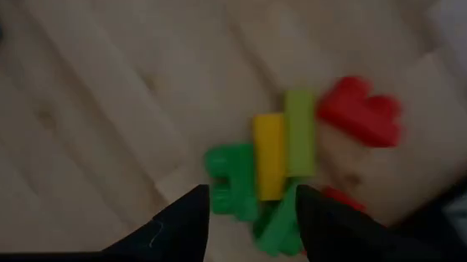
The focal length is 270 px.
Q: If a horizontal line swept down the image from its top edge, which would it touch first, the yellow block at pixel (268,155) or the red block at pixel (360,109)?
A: the red block
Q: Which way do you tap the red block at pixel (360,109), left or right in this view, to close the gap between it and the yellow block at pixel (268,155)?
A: left
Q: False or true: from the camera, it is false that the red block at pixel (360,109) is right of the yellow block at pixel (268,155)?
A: false
